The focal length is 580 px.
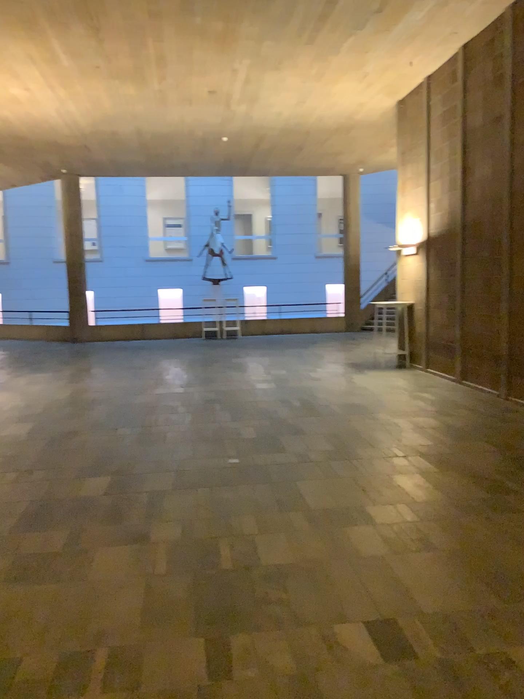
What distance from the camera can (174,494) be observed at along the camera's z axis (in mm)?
4258

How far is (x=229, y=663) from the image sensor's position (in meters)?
2.38

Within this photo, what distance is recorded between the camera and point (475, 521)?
370 centimetres

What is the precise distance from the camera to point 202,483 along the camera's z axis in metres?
4.48

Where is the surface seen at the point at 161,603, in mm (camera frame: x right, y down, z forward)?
(-485, 1272, 2816)

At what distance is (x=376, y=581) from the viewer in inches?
117

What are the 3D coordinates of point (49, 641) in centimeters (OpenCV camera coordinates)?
(-93, 132, 255)

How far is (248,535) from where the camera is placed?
3566 millimetres

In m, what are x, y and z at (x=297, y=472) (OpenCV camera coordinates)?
(0.30, 1.06, 4.70)

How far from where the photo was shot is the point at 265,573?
10.1 ft

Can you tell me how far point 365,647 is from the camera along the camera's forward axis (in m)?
2.46

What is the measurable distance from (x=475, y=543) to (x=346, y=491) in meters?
1.07

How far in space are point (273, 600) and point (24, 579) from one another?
53.0 inches

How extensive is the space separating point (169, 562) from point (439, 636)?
1.47 meters

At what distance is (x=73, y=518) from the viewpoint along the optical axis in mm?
3855
